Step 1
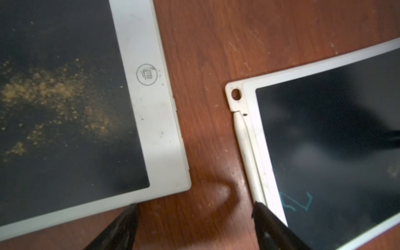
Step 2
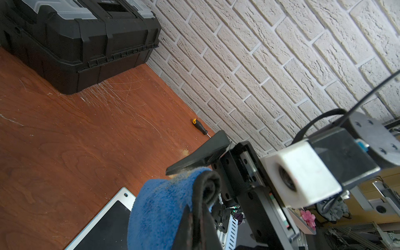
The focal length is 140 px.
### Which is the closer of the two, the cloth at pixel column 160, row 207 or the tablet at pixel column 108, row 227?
The cloth.

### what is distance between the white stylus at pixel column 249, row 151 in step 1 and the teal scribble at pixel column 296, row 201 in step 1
0.055 meters.

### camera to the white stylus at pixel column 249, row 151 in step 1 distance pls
0.103 meters.

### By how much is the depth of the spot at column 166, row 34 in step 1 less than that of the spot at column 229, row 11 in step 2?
0.366 meters.

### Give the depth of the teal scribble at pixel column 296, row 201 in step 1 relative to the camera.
0.110 meters.

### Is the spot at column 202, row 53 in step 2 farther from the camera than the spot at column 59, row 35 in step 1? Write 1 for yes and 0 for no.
1

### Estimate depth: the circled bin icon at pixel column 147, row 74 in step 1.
0.094 meters.

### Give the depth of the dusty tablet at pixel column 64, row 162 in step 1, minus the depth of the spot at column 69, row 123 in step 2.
-0.263 meters.

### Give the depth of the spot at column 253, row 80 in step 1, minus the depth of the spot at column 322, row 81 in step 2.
-0.362 meters.

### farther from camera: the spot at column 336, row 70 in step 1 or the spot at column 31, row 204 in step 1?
The spot at column 336, row 70 in step 1.

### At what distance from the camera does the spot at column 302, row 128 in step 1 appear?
0.110 meters.

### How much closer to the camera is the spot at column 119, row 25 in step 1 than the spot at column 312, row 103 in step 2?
0.425 meters.

